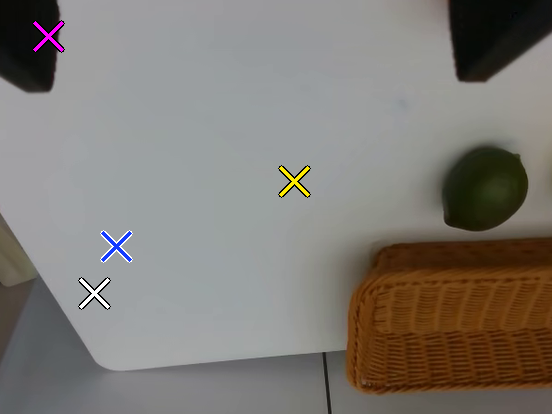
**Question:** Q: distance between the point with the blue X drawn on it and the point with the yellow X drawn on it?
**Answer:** 0.189 meters

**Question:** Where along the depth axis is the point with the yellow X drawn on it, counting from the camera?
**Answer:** 0.491 meters

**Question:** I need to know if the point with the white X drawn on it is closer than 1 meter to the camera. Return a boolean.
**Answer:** true

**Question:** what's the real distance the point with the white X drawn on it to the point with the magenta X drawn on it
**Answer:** 0.515 meters

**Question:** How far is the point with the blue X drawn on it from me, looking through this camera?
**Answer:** 0.543 meters

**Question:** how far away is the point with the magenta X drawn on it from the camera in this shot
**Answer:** 0.115 meters

